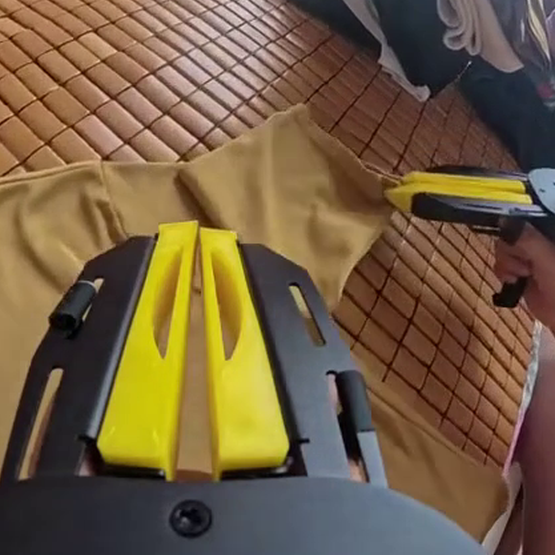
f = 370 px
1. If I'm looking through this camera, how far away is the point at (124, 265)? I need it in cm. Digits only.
9.6
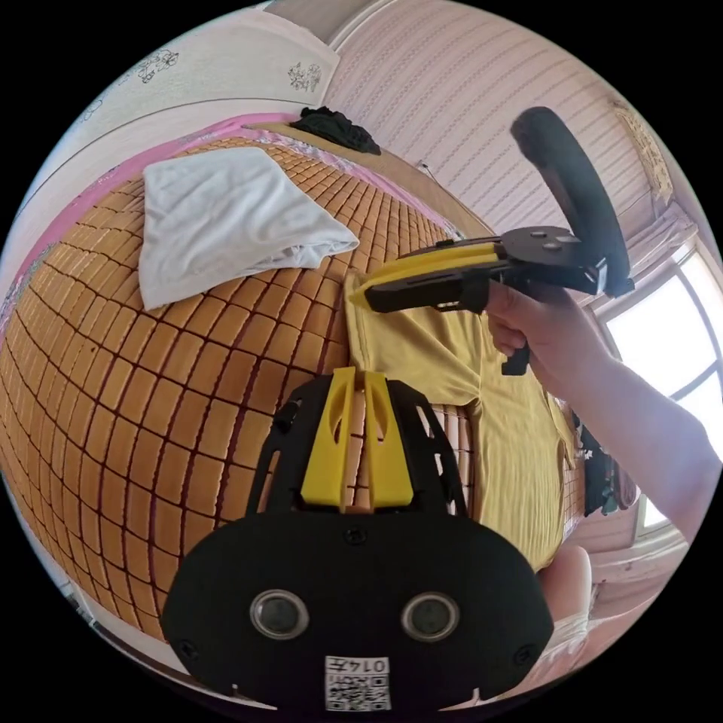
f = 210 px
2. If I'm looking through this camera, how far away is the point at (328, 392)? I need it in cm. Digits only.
10.2
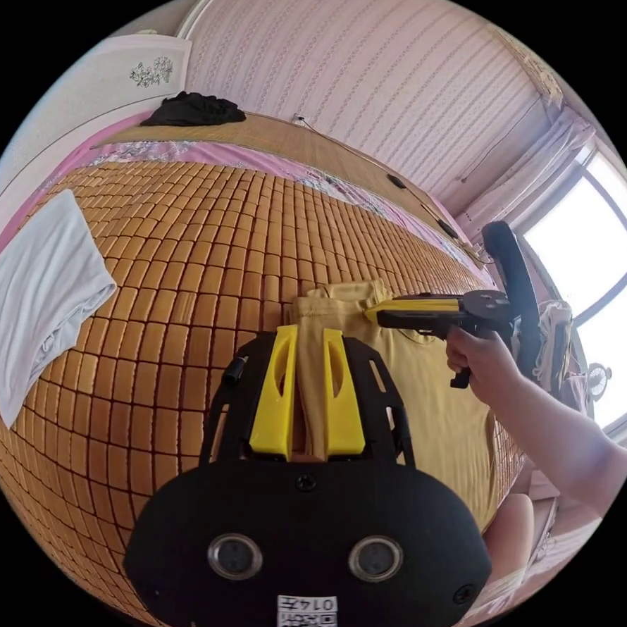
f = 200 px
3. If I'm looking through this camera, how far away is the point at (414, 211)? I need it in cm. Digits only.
81.2
